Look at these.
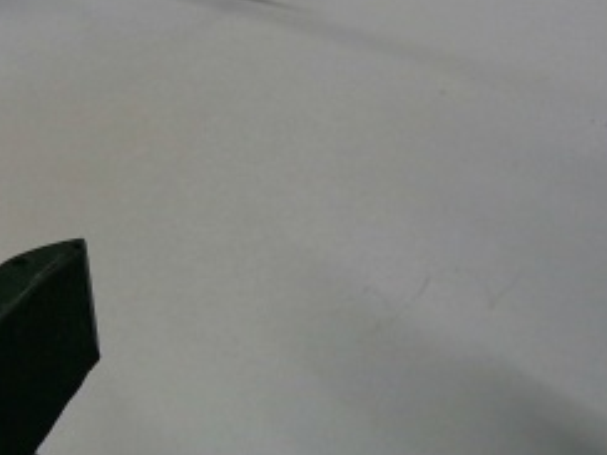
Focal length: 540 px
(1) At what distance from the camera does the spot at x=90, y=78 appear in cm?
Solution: 27.9 centimetres.
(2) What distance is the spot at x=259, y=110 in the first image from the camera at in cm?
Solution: 22.3 centimetres.
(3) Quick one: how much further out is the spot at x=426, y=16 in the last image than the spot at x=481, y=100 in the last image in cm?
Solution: 4.1 centimetres.
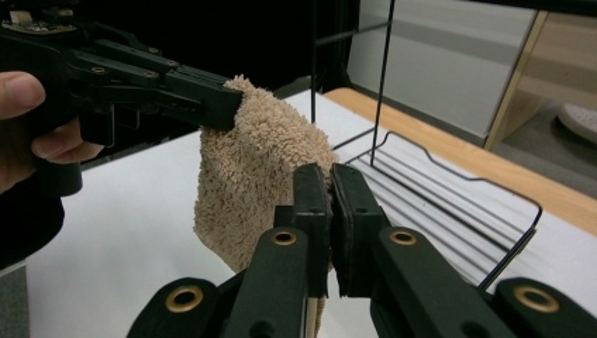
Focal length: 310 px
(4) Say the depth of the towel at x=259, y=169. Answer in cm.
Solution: 15.8 centimetres.
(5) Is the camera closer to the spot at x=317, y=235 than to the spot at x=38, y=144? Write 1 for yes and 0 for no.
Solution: 1
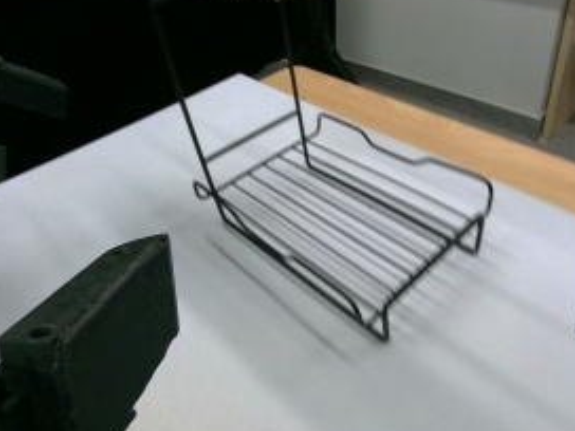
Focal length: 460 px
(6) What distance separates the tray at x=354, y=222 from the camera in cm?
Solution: 39.4 centimetres.
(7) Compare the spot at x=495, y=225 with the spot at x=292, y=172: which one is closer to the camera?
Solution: The spot at x=495, y=225.
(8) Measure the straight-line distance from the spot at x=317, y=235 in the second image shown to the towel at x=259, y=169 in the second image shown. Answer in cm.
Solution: 8.5 centimetres.
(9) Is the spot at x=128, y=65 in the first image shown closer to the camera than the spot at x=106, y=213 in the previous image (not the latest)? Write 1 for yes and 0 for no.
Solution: 1
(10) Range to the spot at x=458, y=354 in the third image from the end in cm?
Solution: 13.9 centimetres.
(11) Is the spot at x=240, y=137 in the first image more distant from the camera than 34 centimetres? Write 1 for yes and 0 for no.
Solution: 0
